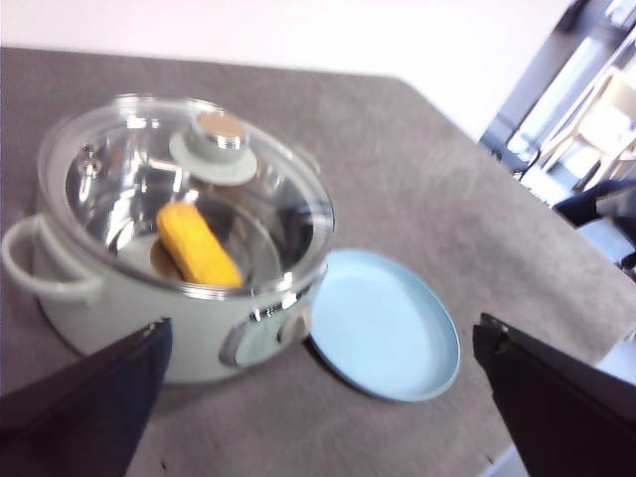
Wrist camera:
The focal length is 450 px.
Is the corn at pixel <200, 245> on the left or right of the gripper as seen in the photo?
left
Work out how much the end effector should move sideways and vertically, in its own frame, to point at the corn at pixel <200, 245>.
0.113 m to the left, then 0.077 m down
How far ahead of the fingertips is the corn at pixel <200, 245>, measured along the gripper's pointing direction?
0.265 m
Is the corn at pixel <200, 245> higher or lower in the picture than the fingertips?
higher
